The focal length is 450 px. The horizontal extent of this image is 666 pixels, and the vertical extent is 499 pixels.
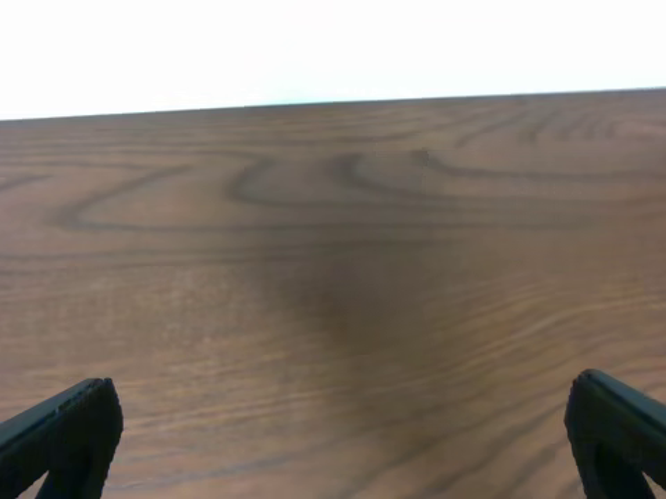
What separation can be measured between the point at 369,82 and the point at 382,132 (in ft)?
0.152

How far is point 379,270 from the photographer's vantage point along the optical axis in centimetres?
35.5

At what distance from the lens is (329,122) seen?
0.418 metres

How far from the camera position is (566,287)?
0.364 meters

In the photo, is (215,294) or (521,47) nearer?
(215,294)

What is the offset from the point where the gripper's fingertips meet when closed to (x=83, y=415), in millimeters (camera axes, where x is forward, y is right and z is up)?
(-13, -45, 4)

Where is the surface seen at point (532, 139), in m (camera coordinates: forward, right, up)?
(0.434, 0.192, 0.107)

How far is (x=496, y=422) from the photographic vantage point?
0.311 meters

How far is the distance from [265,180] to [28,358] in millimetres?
215

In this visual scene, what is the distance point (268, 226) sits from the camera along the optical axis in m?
0.362

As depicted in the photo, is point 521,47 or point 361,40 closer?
point 361,40

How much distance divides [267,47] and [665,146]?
1.312 ft

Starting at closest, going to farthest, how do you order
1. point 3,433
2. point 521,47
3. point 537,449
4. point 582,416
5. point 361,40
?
point 3,433 < point 582,416 < point 537,449 < point 361,40 < point 521,47

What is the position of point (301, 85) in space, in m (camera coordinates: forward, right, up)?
(0.400, -0.028, 0.147)

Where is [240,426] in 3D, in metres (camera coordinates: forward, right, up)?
(0.293, -0.060, -0.116)

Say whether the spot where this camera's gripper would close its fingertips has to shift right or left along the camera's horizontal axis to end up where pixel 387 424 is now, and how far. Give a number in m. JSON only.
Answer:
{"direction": "right", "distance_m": 0.038}

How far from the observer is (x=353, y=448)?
0.294m

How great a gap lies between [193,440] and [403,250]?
20.5 cm

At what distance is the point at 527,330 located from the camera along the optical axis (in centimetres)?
34.4

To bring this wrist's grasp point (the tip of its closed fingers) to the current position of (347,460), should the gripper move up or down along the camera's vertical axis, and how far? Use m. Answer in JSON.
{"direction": "down", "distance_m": 0.102}

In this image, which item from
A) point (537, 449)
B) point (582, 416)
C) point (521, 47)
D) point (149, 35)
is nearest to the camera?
point (582, 416)

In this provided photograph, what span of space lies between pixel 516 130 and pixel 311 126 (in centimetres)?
20.0

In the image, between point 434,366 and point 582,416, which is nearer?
point 582,416

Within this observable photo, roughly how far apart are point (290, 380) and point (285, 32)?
26.1 centimetres

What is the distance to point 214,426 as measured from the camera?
0.292m

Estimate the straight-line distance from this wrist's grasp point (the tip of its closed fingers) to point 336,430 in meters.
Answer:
0.221

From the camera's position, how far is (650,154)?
17.39 inches
